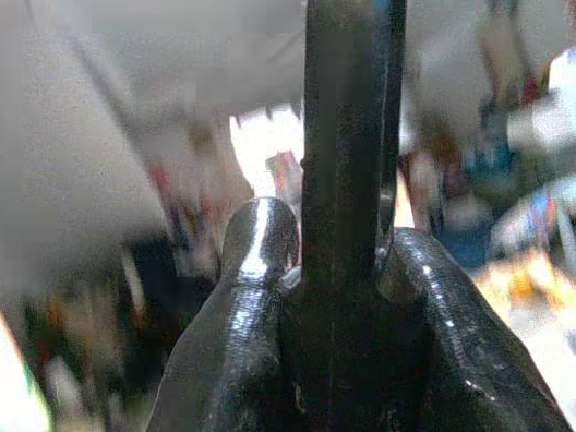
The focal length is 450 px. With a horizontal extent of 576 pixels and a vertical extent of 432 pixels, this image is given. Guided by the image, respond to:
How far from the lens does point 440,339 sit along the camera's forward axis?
2.40 inches

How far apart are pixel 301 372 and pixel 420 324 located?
18 mm

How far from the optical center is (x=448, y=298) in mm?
65

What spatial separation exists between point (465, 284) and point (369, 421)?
0.026m

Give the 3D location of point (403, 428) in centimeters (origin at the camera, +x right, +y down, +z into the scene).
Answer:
(1.7, 3.1, 6.4)

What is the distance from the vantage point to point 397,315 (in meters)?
0.061

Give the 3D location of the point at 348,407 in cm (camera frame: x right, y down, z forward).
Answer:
(0.9, 2.7, 6.3)

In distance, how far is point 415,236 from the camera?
0.082m

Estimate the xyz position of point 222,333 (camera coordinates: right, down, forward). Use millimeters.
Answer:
(-9, 16, 61)

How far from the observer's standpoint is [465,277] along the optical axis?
0.240ft

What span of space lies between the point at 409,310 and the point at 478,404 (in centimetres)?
1.4

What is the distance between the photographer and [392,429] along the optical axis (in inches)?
2.51

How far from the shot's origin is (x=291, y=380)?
0.211 ft

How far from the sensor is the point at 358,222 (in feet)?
0.195

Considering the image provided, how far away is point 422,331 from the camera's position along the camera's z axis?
2.44 inches
